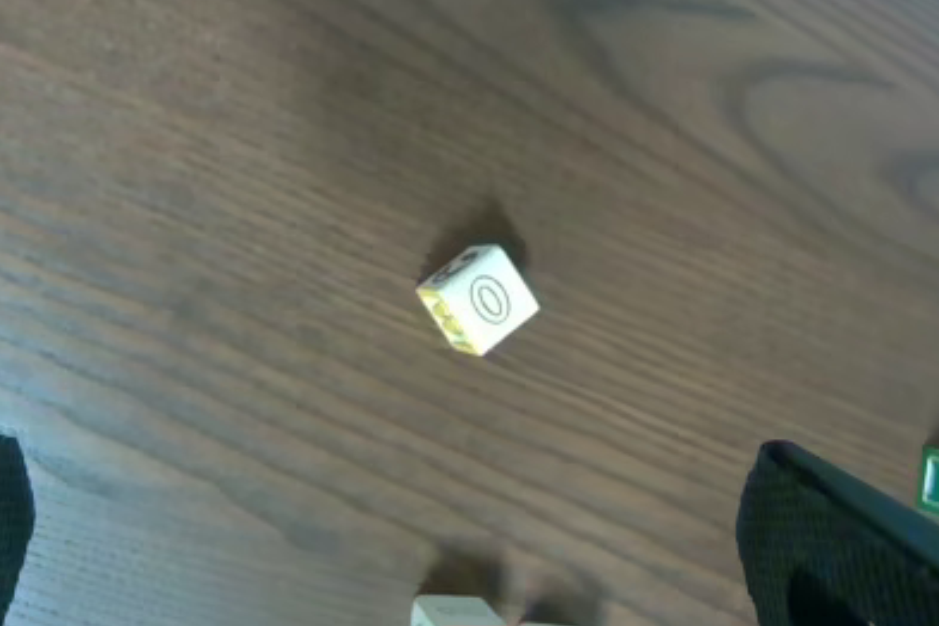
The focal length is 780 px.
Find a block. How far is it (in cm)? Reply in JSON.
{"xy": [476, 297], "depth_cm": 29.0}
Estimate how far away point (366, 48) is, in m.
0.316
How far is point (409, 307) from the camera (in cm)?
31.4
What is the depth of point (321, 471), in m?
0.300
